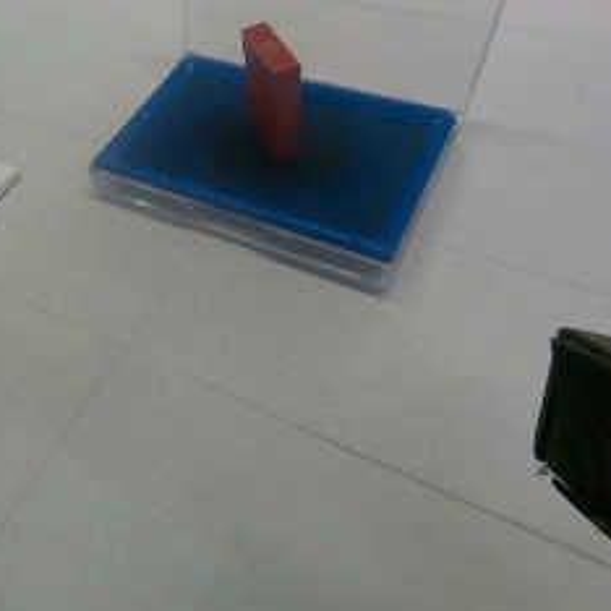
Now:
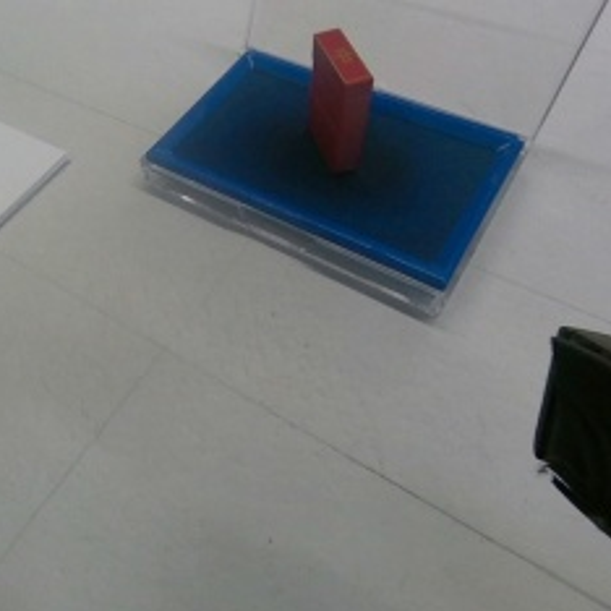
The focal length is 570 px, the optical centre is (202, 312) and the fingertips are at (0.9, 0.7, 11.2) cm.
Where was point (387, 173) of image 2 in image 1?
[328, 158]
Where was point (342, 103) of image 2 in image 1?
[274, 92]
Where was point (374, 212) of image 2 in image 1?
[319, 196]
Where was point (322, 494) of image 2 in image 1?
[289, 472]
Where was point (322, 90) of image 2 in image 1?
[255, 82]
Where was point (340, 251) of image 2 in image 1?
[290, 237]
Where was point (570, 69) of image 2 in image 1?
[488, 46]
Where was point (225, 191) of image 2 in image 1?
[173, 190]
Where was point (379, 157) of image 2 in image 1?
[319, 143]
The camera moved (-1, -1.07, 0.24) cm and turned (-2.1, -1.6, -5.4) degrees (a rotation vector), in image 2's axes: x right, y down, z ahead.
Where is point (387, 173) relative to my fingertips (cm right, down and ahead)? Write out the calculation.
Same point in image 1: (328, 158)
Lens distortion: small
Corrected for the turn = (328, 158) rotated by (2.1, 1.6, 5.4) degrees = (361, 148)
Disparity in x = 361 - 387 = -26 px
Pixels from centre = 361 - 202 = 159 px
Depth = (focal length * move right - pixels from centre * move ahead) / disparity = (570 * (-1) - 159 * 0.24) / (-26) = (-570 - 38.16) / (-26) = -608.16 / (-26) = 23.4 cm
Right of the camera = (x - centre x) * depth / focal length = (387 - 202) * 23.4 / 570 = 7.6 cm
Down from the camera = (y - centre y) * depth / focal length = (173 - 312) * 23.4 / 570 = -5.7 cm
Offset = (right, down, depth) - fingertips = (7.6, -5.7, 23.4) - (0.9, 0.7, 11.2) = (6.7, -6.4, 12.2) cm
Is that point where the fingertips would close? no
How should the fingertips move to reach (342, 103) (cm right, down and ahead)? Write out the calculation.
Same point in image 1: (274, 92)
Lens distortion: small
Corrected for the turn = (274, 92) rotated by (2.1, 1.6, 5.4) degrees = (313, 75)
Disparity in x = 313 - 342 = -29 px
Pixels from centre = 313 - 202 = 111 px
Depth = (focal length * move right - pixels from centre * move ahead) / disparity = (570 * (-1) - 111 * 0.24) / (-29) = (-570 - 26.64) / (-29) = -596.64 / (-29) = 20.6 cm
Right of the camera = (x - centre x) * depth / focal length = (342 - 202) * 20.6 / 570 = 5.1 cm
Down from the camera = (y - centre y) * depth / focal length = (103 - 312) * 20.6 / 570 = -7.6 cm
Offset = (right, down, depth) - fingertips = (5.1, -7.6, 20.6) - (0.9, 0.7, 11.2) = (4.2, -8.3, 9.4) cm
Is that point where the fingertips would close? no
